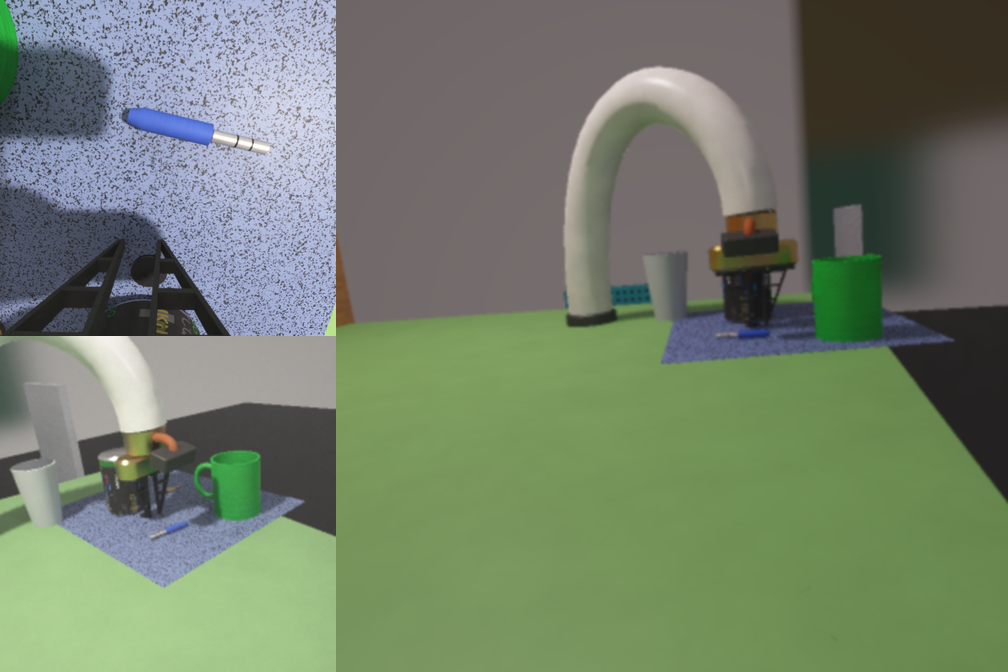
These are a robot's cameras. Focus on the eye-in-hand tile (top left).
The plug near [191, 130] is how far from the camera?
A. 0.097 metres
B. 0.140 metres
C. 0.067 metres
A. 0.097 metres
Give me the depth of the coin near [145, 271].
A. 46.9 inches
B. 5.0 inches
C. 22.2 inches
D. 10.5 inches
B. 5.0 inches
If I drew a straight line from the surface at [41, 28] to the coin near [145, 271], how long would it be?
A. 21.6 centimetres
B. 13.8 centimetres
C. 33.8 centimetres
B. 13.8 centimetres
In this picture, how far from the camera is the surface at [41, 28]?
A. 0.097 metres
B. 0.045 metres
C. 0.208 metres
A. 0.097 metres
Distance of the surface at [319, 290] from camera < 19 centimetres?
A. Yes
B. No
A. Yes
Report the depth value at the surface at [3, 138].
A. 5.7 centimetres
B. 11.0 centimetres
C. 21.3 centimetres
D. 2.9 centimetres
B. 11.0 centimetres
